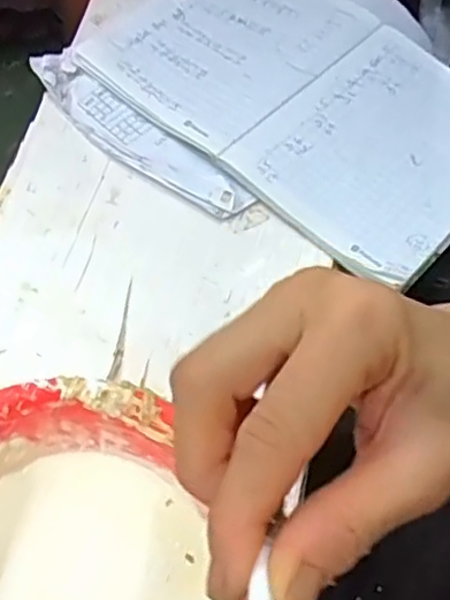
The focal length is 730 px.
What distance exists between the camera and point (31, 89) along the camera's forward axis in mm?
595

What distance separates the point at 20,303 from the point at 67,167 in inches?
4.61

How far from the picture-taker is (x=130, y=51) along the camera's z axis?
0.571 meters

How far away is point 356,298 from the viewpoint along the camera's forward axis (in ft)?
0.721

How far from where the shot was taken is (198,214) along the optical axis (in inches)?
20.03

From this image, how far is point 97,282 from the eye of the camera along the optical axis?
484 millimetres

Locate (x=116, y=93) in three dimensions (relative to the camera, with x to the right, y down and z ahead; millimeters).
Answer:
(-84, -160, 557)

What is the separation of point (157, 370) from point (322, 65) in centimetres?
28.3

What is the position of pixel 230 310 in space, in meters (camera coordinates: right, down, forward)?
(0.003, 0.006, 0.476)

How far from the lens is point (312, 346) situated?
215 millimetres

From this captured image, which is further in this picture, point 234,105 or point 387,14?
point 387,14

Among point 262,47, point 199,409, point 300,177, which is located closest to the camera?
point 199,409

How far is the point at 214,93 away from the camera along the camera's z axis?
1.818 feet

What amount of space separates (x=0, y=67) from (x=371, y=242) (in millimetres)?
358

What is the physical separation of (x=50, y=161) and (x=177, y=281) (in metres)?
0.141

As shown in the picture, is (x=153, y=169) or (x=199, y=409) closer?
(x=199, y=409)

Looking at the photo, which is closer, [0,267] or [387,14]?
[0,267]

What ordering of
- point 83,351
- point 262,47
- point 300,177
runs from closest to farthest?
point 83,351, point 300,177, point 262,47

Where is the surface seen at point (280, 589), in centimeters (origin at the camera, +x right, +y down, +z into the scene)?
(1.4, 7.7, 20.2)

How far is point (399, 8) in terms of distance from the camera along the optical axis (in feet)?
2.044

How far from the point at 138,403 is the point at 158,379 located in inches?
3.26

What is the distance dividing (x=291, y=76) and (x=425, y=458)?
40.5cm

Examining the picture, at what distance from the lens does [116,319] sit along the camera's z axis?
471 mm
